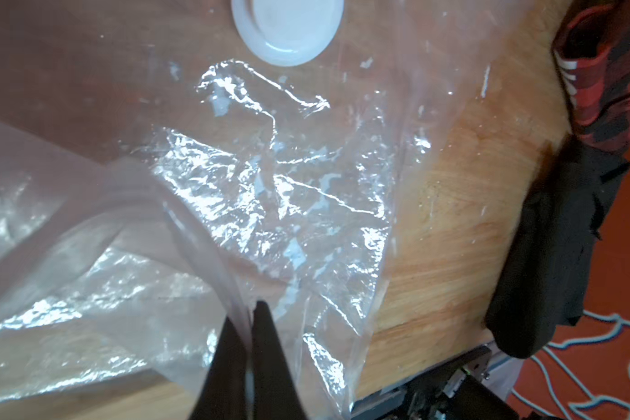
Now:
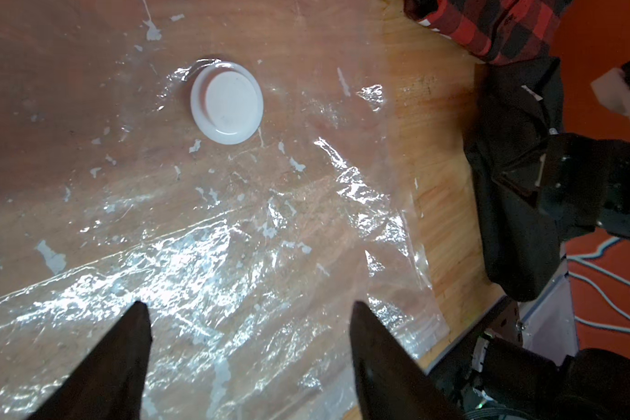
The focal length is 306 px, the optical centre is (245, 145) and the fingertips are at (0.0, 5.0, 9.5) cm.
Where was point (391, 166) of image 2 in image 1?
[472, 186]
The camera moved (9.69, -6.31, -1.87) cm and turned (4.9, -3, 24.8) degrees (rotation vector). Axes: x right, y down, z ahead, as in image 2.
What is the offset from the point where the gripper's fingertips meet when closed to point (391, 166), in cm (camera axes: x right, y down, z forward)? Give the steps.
Same point in image 1: (472, 186)
Lens distortion: small
With the camera's turn undone = (472, 186) rotated by (-4.9, 3, -24.8) degrees = (500, 107)
Parallax in x = 500 - 391 = 109 px
Pixels from centre = 500 - 245 = 255 px
Depth = (focal length * move right - pixels from centre * move ahead) / parallax = (306 * 9.69 - 255 * (-1.87)) / 109 = (2965.14 - (-476.85)) / 109 = 3441.99 / 109 = 31.6 cm
Right of the camera = (x - centre x) * depth / focal length = (391 - 245) * 31.6 / 306 = 15.1 cm
Down from the camera = (y - centre y) * depth / focal length = (166 - 145) * 31.6 / 306 = 2.2 cm
Offset = (right, down, depth) - fingertips = (15.1, 2.2, 31.6) - (0.0, 5.0, 9.5) = (15.1, -2.8, 22.1) cm
Between the fingers? no
